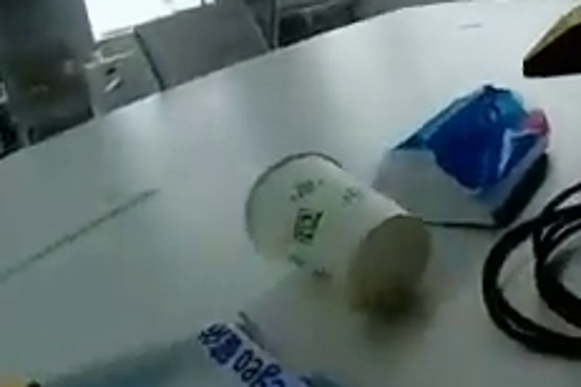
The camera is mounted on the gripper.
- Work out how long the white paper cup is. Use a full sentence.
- The physical length of the white paper cup comes to roughly 10.0 centimeters.
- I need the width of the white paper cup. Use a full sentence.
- The real-world width of the white paper cup is close to 4.9 centimeters.
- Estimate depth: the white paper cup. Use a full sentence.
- From the lens, the white paper cup is about 25.9 centimeters away.
